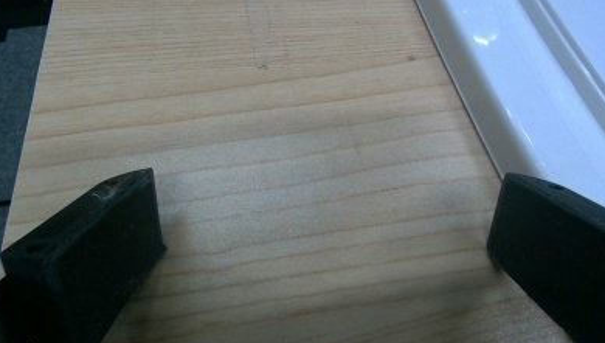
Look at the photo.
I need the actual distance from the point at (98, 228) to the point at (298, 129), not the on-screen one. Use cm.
approx. 6.6 cm
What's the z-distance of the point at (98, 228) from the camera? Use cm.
approx. 6.3 cm
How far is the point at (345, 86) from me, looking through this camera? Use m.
approx. 0.120 m
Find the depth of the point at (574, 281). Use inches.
approx. 2.6 in
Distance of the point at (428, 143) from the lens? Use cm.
approx. 11.1 cm
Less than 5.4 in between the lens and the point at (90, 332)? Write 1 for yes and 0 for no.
1
